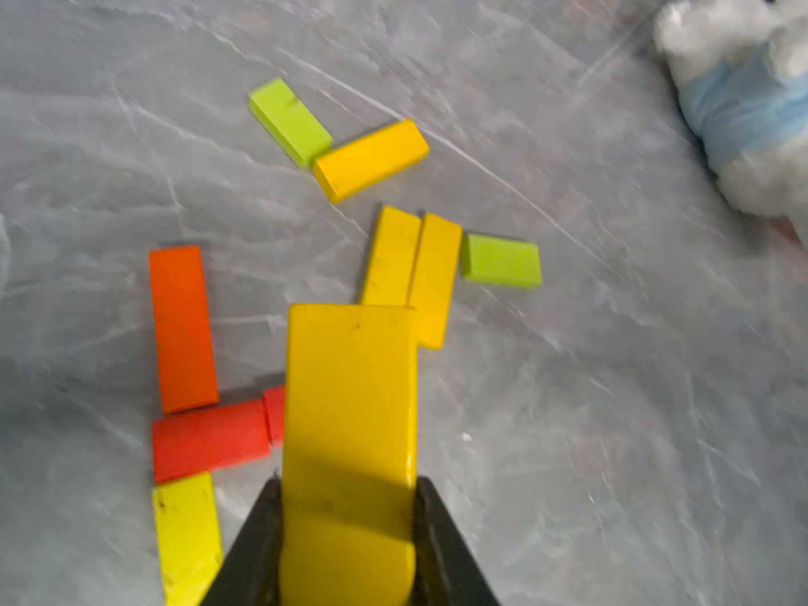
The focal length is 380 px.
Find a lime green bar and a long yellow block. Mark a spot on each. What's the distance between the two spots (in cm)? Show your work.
Lime green bar: pixel (304, 139), depth ~ 28.2 cm
Long yellow block: pixel (350, 442), depth ~ 8.1 cm
Offset in the image plane ~ 13.3 cm
Depth offset = 28.2 - 8.1 = 20.1 cm
Total distance = sqrt(offset in the image plane**2 + depth offset**2) = sqrt(13.3**2 + 20.1**2) = 24.1 cm
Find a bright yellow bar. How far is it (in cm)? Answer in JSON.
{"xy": [189, 540], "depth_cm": 19.4}
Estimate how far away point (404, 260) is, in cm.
27.2
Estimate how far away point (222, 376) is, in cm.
23.3
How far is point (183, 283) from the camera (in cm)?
23.0
